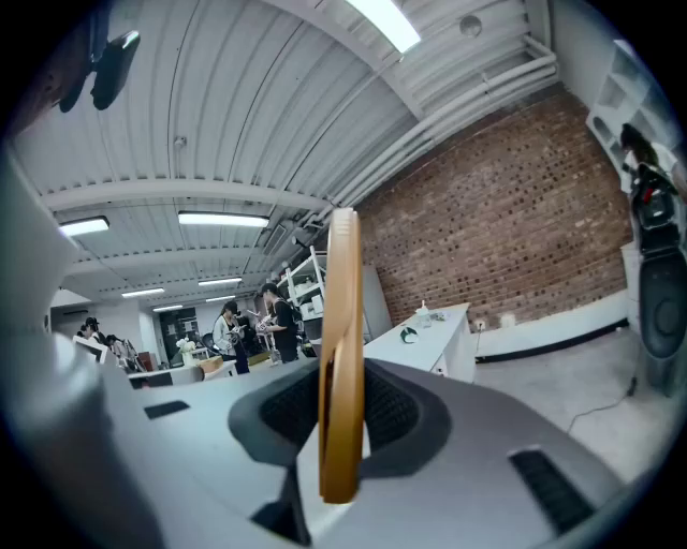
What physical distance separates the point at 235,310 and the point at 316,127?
267.7 cm

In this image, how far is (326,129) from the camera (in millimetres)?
1424

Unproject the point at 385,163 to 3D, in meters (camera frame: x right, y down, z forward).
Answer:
(0.509, -1.413, 1.735)

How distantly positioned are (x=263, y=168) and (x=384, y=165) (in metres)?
1.521

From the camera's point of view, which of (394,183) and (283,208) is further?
(283,208)

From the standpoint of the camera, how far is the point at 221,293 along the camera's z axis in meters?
4.647

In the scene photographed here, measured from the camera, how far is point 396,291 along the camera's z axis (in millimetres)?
2173

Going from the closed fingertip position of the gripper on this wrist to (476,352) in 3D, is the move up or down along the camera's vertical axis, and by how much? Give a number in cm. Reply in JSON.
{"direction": "down", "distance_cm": 78.7}

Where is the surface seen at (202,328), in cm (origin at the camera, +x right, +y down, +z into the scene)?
(-456.3, 164.1, 409.8)

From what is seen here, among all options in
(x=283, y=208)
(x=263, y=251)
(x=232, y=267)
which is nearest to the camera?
(x=283, y=208)

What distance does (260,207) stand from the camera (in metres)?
2.341

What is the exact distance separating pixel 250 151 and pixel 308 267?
1.889 m

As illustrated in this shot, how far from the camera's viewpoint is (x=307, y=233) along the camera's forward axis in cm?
304.5

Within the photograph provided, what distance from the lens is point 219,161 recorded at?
52.39 inches

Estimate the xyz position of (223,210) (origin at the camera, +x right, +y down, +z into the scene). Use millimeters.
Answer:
(-1877, -1041, 2079)

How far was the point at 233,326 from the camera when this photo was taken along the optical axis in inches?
83.36

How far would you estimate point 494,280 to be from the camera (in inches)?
52.07

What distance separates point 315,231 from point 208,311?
15.038ft

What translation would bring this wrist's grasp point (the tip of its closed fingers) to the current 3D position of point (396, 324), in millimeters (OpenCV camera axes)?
(749, 617, 2107)

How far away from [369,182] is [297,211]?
1479mm

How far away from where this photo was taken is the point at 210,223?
171.0 centimetres

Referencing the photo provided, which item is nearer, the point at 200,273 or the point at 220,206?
the point at 220,206

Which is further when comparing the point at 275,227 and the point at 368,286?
the point at 275,227

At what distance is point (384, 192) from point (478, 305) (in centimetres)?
186.9

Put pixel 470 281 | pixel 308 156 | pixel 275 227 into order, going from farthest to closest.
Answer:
pixel 275 227, pixel 308 156, pixel 470 281

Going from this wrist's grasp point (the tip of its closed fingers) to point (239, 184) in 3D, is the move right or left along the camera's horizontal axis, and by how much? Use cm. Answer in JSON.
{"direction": "left", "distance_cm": 135.2}

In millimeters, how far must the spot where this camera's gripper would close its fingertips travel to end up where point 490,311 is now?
2017
